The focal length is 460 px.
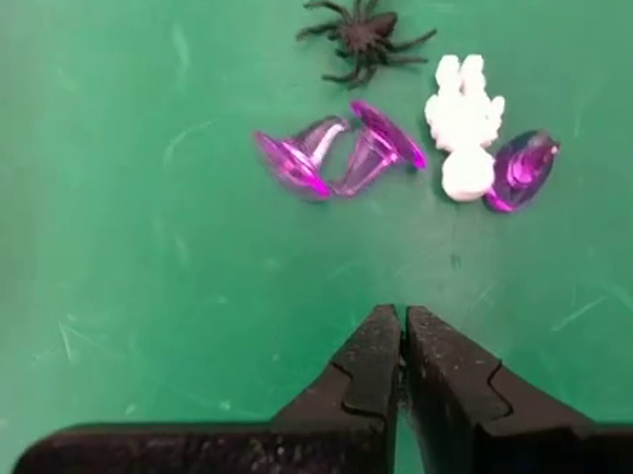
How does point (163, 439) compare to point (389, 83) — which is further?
point (389, 83)

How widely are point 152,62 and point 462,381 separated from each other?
0.359ft

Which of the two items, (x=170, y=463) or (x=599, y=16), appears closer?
(x=170, y=463)

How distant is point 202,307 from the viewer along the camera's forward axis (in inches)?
4.68

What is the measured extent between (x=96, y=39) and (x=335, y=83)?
63 millimetres

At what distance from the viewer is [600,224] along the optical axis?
0.12 m

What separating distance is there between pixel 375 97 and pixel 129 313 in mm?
83

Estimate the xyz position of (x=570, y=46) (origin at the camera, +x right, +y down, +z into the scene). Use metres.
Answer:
(0.069, -0.052, 0.119)

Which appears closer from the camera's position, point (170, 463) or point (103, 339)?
point (170, 463)

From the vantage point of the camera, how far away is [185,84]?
124mm

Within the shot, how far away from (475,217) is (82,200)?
0.10 metres

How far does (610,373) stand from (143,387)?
119 mm

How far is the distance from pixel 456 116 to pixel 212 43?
6.6 centimetres

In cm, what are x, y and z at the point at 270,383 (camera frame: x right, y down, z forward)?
(-1.1, 3.7, 11.6)

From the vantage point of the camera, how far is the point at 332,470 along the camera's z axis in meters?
0.04

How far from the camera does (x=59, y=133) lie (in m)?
0.12

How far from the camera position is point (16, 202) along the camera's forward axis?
0.12 metres

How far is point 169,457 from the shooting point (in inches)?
1.43

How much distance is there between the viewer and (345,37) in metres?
0.12

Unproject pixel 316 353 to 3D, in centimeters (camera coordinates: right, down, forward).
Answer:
(0.0, 2.9, 11.6)

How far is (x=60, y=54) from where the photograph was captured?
12.6 centimetres
